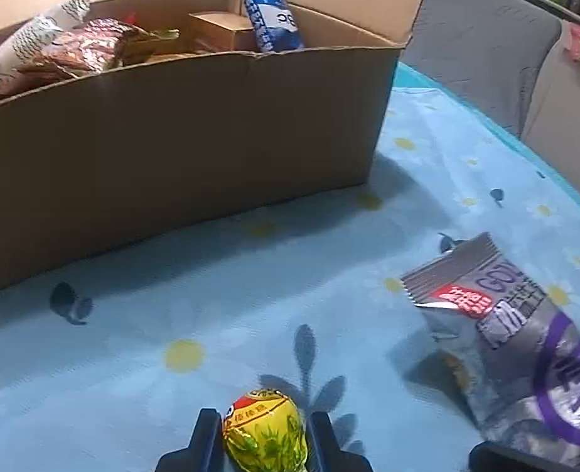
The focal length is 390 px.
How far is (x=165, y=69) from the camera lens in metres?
0.12

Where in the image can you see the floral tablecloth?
(73, 374)

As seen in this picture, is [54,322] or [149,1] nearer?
[54,322]

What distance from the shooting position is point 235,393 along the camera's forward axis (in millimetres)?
126

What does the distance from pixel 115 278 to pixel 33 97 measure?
0.284 ft

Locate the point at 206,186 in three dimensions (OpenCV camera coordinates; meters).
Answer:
(-0.037, -0.023, 0.172)

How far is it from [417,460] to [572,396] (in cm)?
6.3

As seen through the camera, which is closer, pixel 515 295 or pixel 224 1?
pixel 515 295

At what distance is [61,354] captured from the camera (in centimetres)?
12.6

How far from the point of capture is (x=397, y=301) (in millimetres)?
167

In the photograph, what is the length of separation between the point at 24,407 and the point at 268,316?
4.12 inches

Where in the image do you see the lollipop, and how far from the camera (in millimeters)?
(261,437), 95 millimeters

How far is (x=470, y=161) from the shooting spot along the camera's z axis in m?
0.28

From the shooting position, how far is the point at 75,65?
0.20 m

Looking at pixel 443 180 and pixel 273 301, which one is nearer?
pixel 273 301

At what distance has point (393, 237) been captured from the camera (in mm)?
199

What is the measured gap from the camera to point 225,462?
10.7 cm

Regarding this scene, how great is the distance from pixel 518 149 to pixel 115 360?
37.9cm

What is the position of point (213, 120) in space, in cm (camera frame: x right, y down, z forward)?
(-2.9, -4.7, 14.8)

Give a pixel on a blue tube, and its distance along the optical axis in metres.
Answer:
[267, 3], 0.225 metres

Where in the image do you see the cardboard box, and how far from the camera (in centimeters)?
(148, 148), 14.2 centimeters
